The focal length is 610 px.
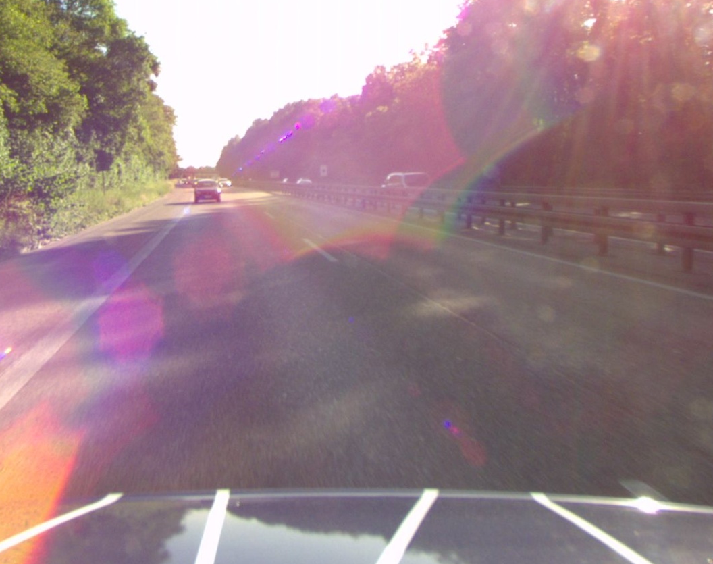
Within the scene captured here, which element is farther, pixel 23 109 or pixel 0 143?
pixel 23 109

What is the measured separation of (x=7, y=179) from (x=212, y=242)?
551cm

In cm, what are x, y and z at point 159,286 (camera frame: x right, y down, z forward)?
(-342, 11, 938)

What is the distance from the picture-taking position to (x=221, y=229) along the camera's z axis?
18.5m

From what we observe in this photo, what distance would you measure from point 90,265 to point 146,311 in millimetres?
4639

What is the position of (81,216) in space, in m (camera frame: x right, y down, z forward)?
(-10.27, -2.15, 19.86)

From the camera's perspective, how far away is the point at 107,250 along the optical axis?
13.8m

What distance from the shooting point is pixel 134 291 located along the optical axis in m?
8.91

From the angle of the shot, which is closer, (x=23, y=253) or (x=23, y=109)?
(x=23, y=253)

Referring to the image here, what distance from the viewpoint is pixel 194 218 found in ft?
77.9

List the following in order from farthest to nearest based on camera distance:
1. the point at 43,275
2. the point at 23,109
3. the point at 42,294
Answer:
the point at 23,109 > the point at 43,275 > the point at 42,294

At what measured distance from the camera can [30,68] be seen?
68.2 feet

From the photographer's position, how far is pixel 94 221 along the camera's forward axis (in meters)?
20.9

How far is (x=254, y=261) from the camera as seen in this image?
40.2 ft

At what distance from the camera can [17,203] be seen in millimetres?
14021

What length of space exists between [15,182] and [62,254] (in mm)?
2987

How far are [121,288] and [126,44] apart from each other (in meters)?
31.6

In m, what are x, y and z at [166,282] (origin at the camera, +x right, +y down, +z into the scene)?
(-3.38, 0.05, 9.60)

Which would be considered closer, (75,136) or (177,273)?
(177,273)

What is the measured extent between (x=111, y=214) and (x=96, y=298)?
17.7 m

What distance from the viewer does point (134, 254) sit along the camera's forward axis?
13.0 meters

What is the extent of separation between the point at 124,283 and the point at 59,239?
615 cm

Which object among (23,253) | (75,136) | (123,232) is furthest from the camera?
(75,136)
